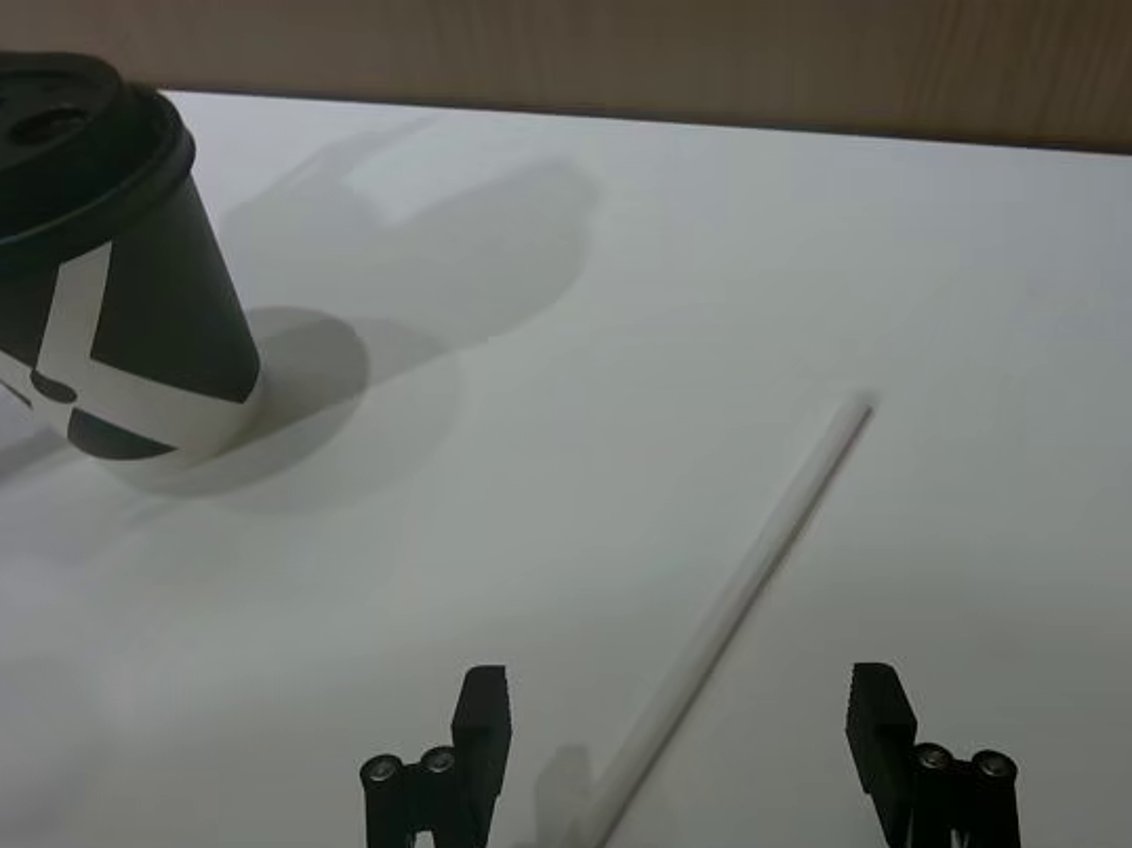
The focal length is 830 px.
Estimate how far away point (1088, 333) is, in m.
0.285
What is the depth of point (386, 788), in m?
0.144
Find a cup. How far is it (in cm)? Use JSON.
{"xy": [108, 276], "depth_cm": 21.1}
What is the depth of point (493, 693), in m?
0.161
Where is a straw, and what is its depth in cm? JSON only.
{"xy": [762, 581], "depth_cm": 23.0}
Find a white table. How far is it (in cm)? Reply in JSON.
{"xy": [1128, 316], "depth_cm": 29.0}
